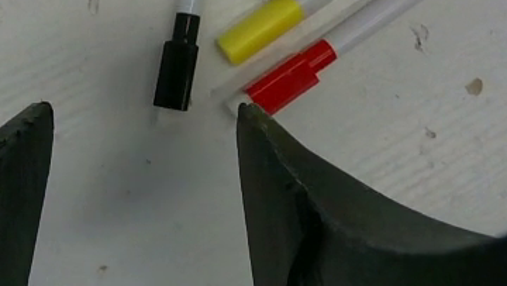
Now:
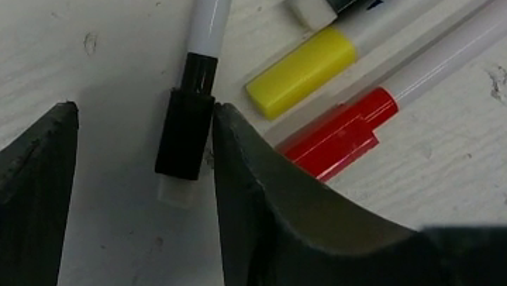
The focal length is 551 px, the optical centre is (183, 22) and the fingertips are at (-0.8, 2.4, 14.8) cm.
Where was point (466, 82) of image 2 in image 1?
[394, 37]
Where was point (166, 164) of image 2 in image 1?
[162, 98]
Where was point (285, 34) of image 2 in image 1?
out of view
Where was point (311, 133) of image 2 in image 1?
[266, 74]
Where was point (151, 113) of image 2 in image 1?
[147, 60]
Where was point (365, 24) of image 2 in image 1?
out of view
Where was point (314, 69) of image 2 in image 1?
[269, 24]
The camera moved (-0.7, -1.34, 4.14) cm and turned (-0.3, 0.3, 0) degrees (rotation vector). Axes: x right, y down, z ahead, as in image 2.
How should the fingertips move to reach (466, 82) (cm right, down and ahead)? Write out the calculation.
In image 1: (394, 37)
Lens distortion: small
With the camera's turn undone = (394, 37) rotated by (0.3, -0.3, 0) degrees = (391, 34)
Parallax in x = 391 - 466 = -75 px
Pixels from centre = 391 - 183 = 208 px
Depth = (focal length * move right - pixels from centre * move ahead) / parallax = (551 * (-0.7) - 208 * 4.14) / (-75) = (-385.7 - 861.12) / (-75) = -1246.82 / (-75) = 16.6 cm
Right of the camera = (x - centre x) * depth / focal length = (466 - 183) * 16.6 / 551 = 8.5 cm
Down from the camera = (y - centre y) * depth / focal length = (82 - 22) * 16.6 / 551 = 1.8 cm
Offset = (right, down, depth) - fingertips = (8.5, 1.8, 16.6) - (-0.8, 2.4, 14.8) = (9.3, -0.6, 1.8) cm
If I closed now, would that point be between the fingertips? no
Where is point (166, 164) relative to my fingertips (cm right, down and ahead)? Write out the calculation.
In image 1: (162, 98)
Lens distortion: small
With the camera's turn undone = (162, 98) rotated by (0.3, -0.3, 0) degrees = (159, 95)
Parallax in y = 95 - 164 = -69 px
Pixels from centre = 95 - 22 = 73 px
Depth = (focal length * move down - pixels from centre * move ahead) / parallax = (551 * (-1.34) - 73 * 4.14) / (-69) = (-738.34 - 302.22) / (-69) = -1040.56 / (-69) = 15.1 cm
Right of the camera = (x - centre x) * depth / focal length = (166 - 183) * 15.1 / 551 = -0.5 cm
Down from the camera = (y - centre y) * depth / focal length = (164 - 22) * 15.1 / 551 = 3.9 cm
Offset = (right, down, depth) - fingertips = (-0.5, 3.9, 15.1) - (-0.8, 2.4, 14.8) = (0.3, 1.5, 0.3) cm
If I closed now, would that point be between the fingertips? maybe
